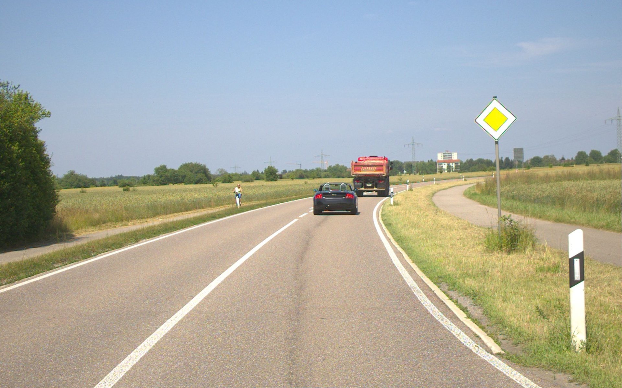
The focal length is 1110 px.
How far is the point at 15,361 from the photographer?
929 centimetres

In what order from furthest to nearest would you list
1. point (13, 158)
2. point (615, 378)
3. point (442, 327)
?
point (13, 158)
point (442, 327)
point (615, 378)

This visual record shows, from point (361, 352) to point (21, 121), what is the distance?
27.8m

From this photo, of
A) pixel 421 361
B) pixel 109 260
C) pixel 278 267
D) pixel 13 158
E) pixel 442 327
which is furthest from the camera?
pixel 13 158

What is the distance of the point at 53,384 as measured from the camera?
27.4 ft

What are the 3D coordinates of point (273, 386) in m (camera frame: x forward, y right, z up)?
(8.19, -0.26, -1.44)

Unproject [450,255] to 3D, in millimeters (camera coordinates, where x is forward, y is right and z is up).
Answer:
(20356, 2603, -1195)

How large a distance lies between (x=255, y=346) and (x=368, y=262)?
32.7ft

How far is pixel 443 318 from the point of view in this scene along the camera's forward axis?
12304mm

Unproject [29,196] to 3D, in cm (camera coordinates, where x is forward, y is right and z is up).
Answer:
(3559, -895, -19)

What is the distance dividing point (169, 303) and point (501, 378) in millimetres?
5959

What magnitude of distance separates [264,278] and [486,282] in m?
3.56

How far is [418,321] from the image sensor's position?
468 inches

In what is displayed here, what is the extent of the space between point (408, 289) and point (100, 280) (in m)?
4.77

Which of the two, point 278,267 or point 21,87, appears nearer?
point 278,267

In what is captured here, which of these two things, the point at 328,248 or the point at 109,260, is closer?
the point at 109,260

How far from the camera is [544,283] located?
1580 centimetres

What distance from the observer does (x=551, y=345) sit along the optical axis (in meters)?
9.92

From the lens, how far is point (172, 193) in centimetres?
7128

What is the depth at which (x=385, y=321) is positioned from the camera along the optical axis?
11.9 metres

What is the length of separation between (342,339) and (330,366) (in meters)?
1.54

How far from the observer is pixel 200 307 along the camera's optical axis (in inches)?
521

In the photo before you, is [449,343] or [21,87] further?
[21,87]
